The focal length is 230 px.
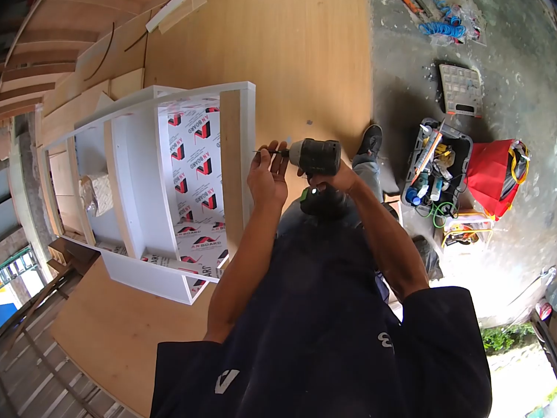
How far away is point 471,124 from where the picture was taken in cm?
90.0

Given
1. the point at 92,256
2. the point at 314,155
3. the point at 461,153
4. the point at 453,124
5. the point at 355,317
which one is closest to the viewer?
the point at 355,317

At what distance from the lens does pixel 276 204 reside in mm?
433

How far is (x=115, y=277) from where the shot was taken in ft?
2.75

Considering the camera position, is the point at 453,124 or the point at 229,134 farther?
the point at 453,124

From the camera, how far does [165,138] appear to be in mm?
1281

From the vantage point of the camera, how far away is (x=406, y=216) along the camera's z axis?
3.961 ft

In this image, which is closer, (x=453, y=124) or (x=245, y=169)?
(x=245, y=169)

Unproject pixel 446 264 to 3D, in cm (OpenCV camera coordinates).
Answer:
(110.0, 33.9, 117.3)

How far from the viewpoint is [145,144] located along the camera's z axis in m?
0.59

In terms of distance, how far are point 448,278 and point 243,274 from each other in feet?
4.62

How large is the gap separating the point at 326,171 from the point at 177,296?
0.69 meters

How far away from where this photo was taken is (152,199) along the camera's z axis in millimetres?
651

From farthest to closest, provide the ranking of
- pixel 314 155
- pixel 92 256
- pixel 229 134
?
pixel 92 256, pixel 229 134, pixel 314 155

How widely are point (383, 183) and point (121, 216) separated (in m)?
1.26

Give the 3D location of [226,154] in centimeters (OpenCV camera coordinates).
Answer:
(-11.8, -12.5, 50.5)

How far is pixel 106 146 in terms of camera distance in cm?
57.3

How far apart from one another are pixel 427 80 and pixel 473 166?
533 mm

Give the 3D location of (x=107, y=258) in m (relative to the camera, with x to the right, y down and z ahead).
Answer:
(-0.766, 0.203, 0.793)

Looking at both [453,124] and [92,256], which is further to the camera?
[92,256]

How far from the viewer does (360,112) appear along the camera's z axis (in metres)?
1.04

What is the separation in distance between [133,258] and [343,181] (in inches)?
29.29

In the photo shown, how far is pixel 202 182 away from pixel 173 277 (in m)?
0.75
